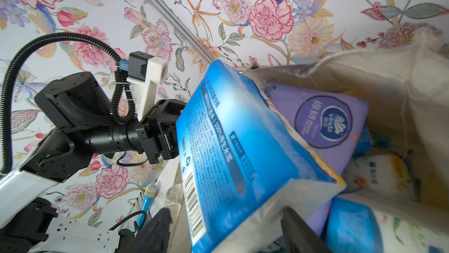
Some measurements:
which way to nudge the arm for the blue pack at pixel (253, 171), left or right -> right
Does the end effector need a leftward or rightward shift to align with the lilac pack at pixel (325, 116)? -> right
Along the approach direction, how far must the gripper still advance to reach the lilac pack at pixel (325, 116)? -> approx. 6.6cm
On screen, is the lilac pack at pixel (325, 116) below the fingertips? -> no
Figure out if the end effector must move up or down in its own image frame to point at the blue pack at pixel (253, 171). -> up
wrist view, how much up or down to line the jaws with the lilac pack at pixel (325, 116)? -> 3.1cm up
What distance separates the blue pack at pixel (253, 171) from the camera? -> approx. 8.2cm
